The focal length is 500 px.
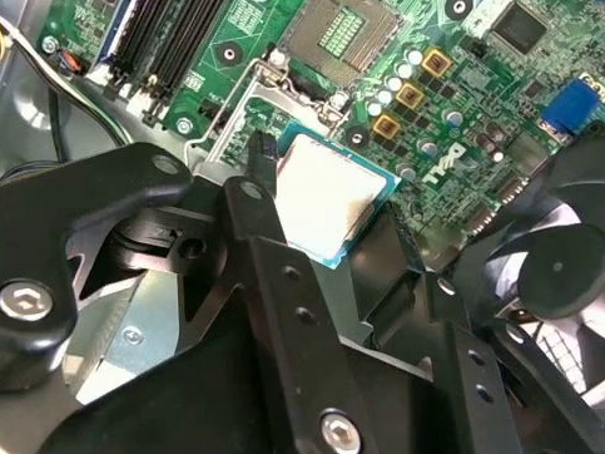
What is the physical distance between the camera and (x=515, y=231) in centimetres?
21.7

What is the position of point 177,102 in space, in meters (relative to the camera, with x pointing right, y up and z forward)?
(-0.063, 0.062, 0.245)

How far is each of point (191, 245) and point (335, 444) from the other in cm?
6.0

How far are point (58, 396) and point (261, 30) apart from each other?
0.200 meters

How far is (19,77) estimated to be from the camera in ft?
0.812

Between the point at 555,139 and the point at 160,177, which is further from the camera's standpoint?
the point at 555,139

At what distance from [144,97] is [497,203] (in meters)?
0.191

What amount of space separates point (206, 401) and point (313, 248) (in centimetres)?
9.4

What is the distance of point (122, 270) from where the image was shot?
10.2 cm

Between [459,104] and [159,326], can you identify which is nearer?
[159,326]

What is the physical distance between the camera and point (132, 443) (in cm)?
5.7

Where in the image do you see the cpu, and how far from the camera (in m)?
(335,196), 0.149 m

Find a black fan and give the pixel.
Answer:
[574,267]

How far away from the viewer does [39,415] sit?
6.0 centimetres

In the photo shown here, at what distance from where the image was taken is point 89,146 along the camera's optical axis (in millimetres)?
268

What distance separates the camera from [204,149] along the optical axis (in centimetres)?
25.8

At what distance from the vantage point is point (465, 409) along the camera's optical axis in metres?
0.080

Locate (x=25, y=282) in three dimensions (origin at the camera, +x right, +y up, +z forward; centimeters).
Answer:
(-3.7, -0.8, 6.5)

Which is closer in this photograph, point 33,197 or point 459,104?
point 33,197
